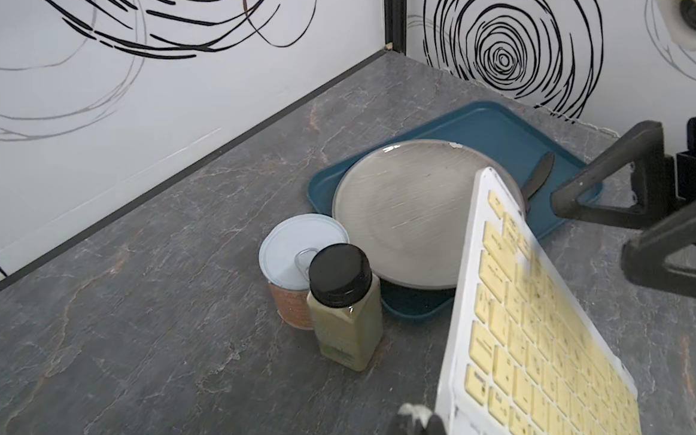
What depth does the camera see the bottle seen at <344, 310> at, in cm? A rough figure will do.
29 cm or so.
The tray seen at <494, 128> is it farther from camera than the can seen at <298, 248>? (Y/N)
Y
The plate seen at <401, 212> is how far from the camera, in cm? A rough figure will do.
Close to 44 cm.
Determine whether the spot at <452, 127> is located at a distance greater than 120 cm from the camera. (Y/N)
N
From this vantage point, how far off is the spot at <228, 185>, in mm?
Approximately 509 mm.
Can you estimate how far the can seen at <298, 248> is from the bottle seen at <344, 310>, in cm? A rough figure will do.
9 cm or so.
